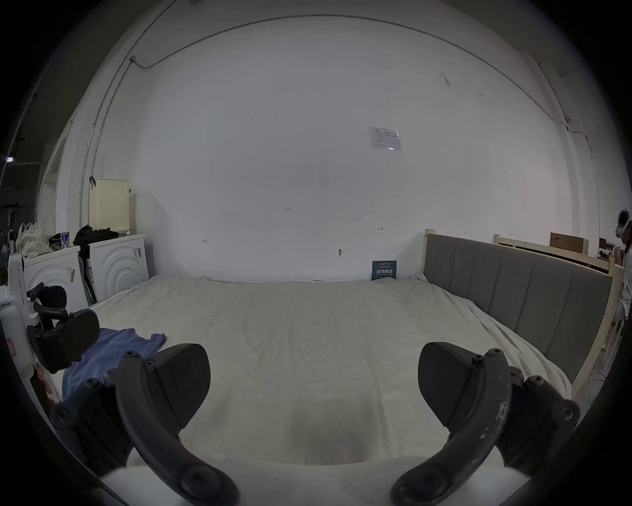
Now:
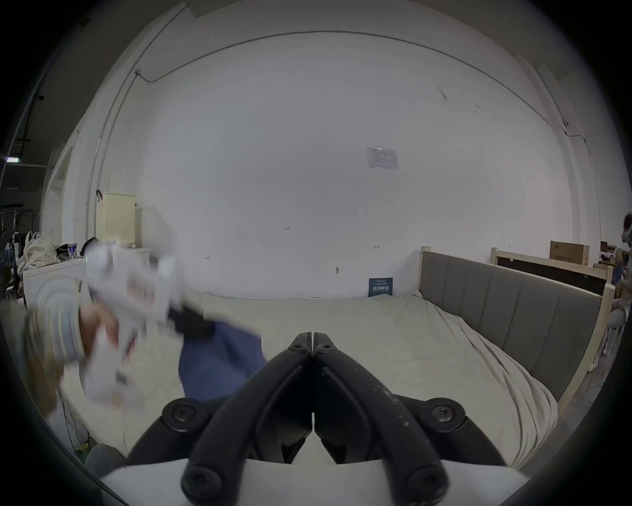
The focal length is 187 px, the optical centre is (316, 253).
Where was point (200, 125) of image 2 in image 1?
[197, 107]
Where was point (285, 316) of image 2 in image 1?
[287, 299]
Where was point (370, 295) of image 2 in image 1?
[374, 278]
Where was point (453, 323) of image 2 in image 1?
[462, 305]
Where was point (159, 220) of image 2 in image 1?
[154, 206]
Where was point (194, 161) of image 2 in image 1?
[190, 143]
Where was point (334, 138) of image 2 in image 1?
[336, 118]
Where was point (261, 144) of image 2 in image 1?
[261, 123]
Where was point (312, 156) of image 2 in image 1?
[313, 135]
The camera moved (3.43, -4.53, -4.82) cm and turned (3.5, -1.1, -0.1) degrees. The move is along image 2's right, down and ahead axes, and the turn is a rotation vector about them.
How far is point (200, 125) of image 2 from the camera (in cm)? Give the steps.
Same point in image 1: (197, 107)
Lens distortion: too large to triangulate
Estimated depth ≈ 116.9 cm
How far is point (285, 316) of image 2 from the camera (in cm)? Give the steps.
Same point in image 1: (287, 299)
Lens distortion: small
Corrected for the turn = (287, 299) rotated by (-3.5, 1.1, 0.1) degrees = (290, 311)
Parallax in x = 290 − 285 = 5 px, too small to triangulate
Estimated depth ≈ 91.2 cm
